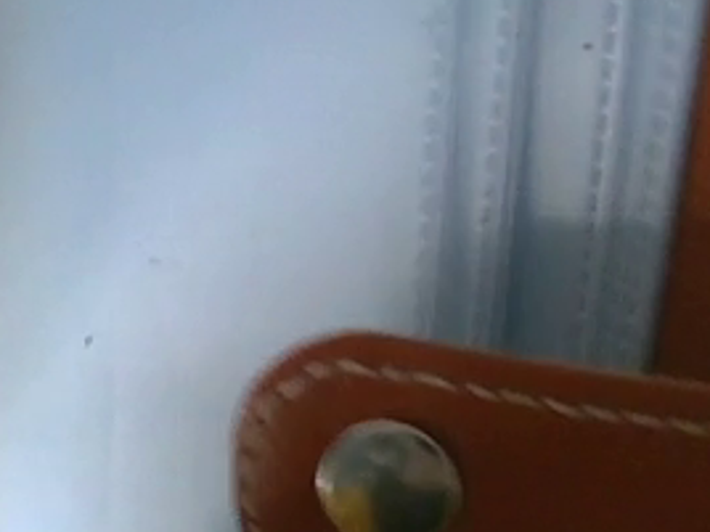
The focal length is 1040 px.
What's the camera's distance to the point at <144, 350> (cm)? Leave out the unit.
9.5
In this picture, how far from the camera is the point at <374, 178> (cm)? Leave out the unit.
8.6
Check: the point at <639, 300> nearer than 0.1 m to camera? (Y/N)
Y
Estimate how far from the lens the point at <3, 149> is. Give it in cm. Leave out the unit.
10.3
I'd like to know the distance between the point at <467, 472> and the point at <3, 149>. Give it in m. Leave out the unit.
0.059
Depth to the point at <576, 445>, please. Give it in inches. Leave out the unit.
2.8
